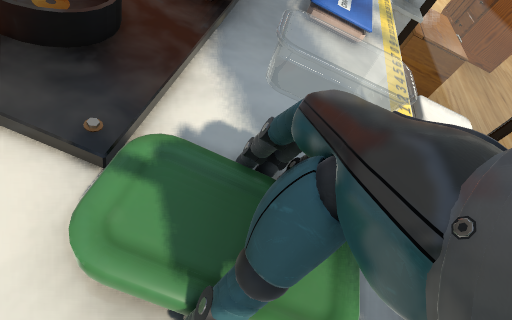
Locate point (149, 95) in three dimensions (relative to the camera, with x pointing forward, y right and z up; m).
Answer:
(0.241, -0.086, 0.052)

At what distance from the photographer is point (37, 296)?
0.500 ft

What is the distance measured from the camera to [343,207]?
0.253 ft

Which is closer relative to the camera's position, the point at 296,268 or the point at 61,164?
the point at 296,268

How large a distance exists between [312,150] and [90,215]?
11.8cm

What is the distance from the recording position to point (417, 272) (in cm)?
5.7

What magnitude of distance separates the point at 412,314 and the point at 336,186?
3.4 cm

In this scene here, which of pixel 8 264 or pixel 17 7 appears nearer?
pixel 8 264

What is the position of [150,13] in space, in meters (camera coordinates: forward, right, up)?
(0.310, -0.110, 0.152)

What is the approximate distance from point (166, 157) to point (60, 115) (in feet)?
0.263

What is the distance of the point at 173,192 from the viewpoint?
18.1cm

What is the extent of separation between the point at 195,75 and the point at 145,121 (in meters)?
0.083

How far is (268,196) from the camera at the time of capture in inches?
3.93

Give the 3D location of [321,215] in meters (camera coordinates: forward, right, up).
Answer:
(0.087, 0.019, -0.016)

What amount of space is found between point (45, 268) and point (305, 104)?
0.529ft

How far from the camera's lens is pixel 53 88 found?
213 millimetres

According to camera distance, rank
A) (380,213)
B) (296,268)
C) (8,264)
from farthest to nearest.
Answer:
(8,264)
(296,268)
(380,213)

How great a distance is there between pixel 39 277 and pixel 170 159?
0.093 m

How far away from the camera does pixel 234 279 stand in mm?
114

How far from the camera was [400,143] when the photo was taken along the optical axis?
0.070 metres

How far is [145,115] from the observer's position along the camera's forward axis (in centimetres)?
24.0

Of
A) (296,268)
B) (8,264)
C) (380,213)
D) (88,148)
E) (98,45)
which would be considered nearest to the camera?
(380,213)

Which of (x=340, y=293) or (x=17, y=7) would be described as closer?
(x=340, y=293)
